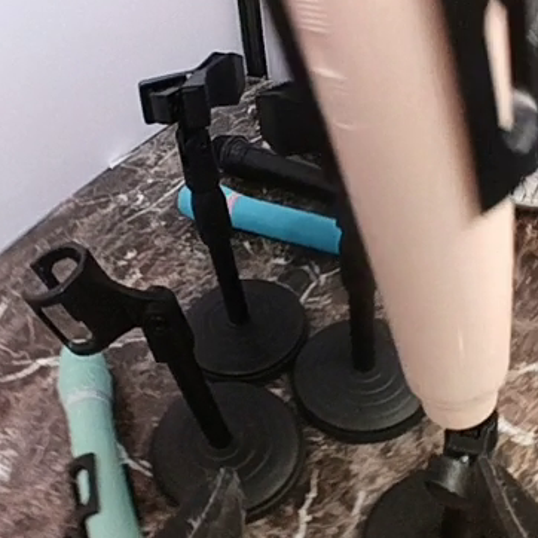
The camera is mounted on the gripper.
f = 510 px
**Would a small rightward shift of the gripper, as seen by the wrist camera, take it away from or toward the teal microphone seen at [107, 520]?
(A) away from
(B) toward**
A

**Within the frame, could more equal-width items be lined up side by side to the left of the teal microphone than to its right?
(A) yes
(B) no**
B

